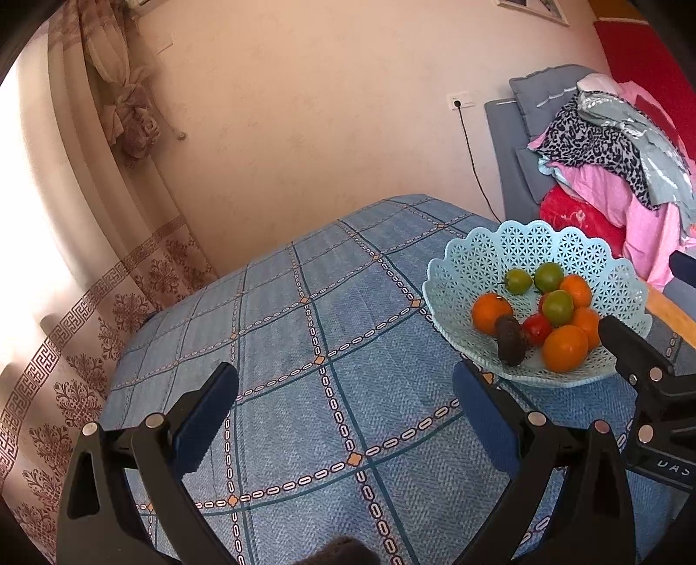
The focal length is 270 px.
<question>Determine the distance from the point at (x=217, y=490) to the point at (x=252, y=333). Answer in cm. Round it. Answer in JSON.</question>
<answer>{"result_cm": 24}</answer>
<question>Compute the depth of the point at (x=252, y=333) in camera coordinates. Answer in cm. Round it. Answer in JSON.</question>
<answer>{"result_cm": 38}</answer>
<question>In this picture, how far from the camera is the point at (x=523, y=111), in cm? Round it. Answer in JSON.</question>
<answer>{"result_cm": 99}</answer>
<question>Checking: how far is the point at (x=404, y=308) from the point at (x=523, y=111), in cm? Round it. Answer in JSON.</question>
<answer>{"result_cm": 153}</answer>
<question>Find the distance between the point at (x=274, y=186) and the point at (x=159, y=409). Answer in cm. Round it. Answer in JSON.</question>
<answer>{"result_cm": 107}</answer>
<question>The point at (x=159, y=409) vs the point at (x=274, y=186), which is nearer the lens? Answer in JSON.</question>
<answer>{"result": "point at (x=159, y=409)"}</answer>
<question>For this image, is the point at (x=217, y=490) less than 10 cm away from the camera? Answer in JSON.</question>
<answer>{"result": false}</answer>
